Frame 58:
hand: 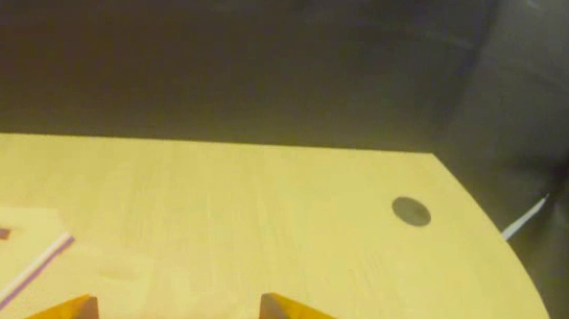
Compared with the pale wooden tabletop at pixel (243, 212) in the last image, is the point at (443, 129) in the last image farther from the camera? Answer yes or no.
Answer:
Yes.
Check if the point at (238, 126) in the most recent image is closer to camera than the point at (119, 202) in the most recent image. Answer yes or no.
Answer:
No.
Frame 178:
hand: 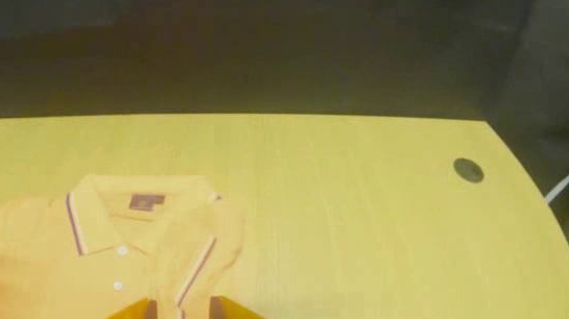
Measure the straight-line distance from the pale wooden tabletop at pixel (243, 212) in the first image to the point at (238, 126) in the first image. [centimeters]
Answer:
About 15.4 centimetres.
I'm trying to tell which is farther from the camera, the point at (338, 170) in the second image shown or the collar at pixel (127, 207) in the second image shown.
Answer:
The point at (338, 170) in the second image shown.
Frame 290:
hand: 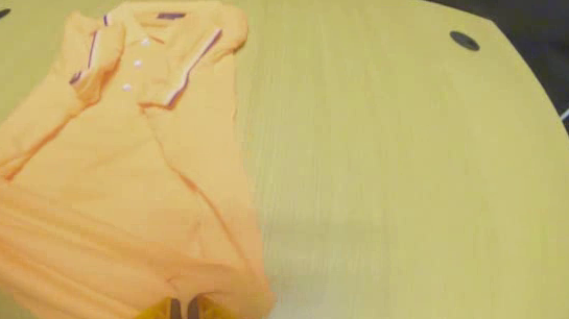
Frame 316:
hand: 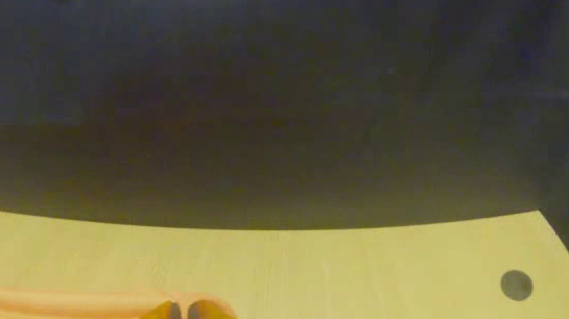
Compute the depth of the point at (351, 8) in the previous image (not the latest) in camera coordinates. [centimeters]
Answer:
About 47.5 centimetres.
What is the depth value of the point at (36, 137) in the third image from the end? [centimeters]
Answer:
About 41.8 centimetres.
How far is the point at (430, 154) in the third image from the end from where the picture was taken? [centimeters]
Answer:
About 48.6 centimetres.
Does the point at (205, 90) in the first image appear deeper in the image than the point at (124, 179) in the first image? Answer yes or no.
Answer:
Yes.
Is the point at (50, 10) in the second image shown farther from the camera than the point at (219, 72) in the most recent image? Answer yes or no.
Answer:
Yes.
